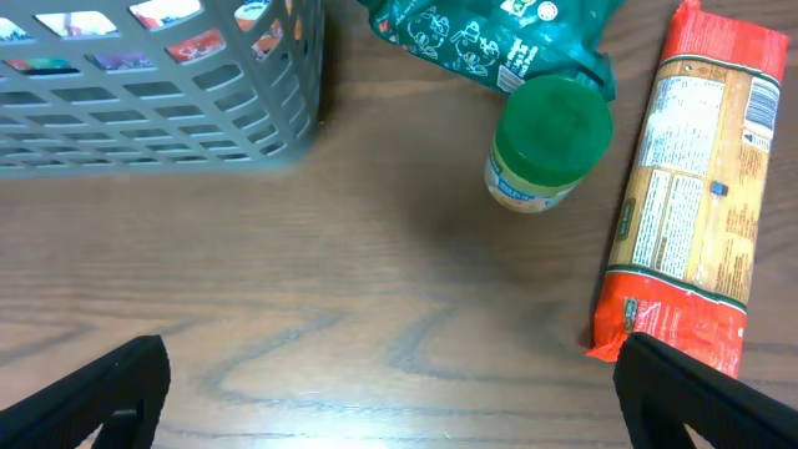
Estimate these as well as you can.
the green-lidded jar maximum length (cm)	9.3
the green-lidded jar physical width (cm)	5.9
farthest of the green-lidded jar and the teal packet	teal packet
